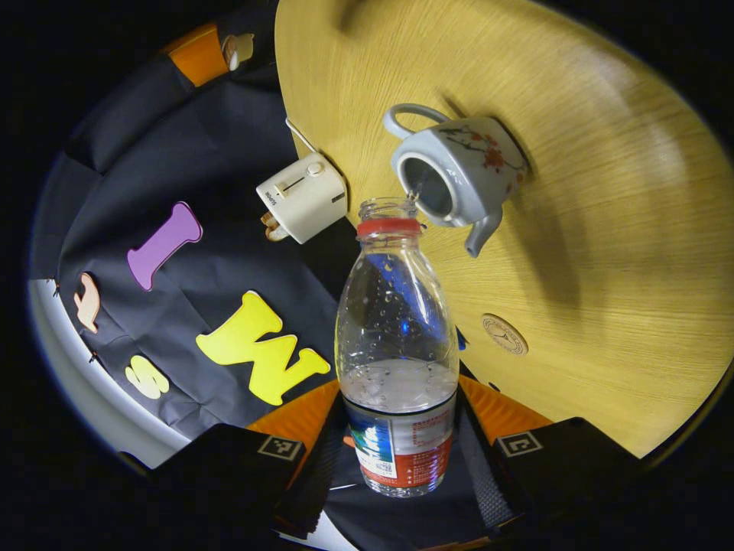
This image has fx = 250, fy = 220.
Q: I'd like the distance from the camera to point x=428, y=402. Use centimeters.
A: 8.9
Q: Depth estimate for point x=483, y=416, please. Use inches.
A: 3.2
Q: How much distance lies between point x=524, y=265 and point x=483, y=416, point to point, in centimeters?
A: 20.8
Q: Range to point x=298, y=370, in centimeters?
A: 65.9
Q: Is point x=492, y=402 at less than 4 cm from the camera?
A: Nope
